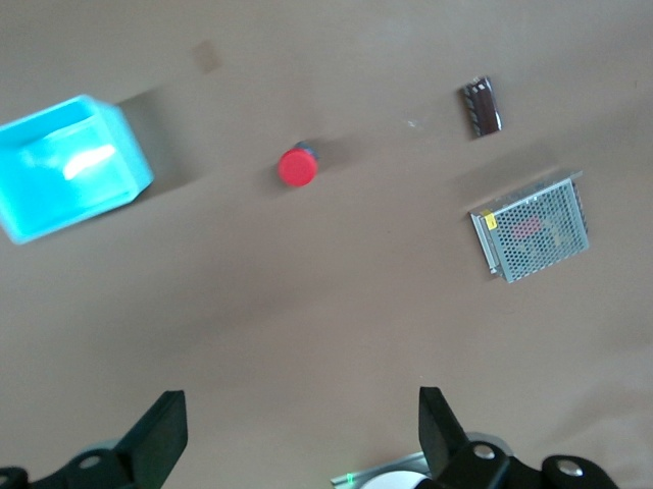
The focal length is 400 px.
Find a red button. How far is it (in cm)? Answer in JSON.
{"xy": [298, 167], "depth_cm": 40.9}
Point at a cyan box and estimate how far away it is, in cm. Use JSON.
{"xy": [72, 169], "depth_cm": 46.9}
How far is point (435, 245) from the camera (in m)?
0.52
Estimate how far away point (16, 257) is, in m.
0.50
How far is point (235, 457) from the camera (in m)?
0.62
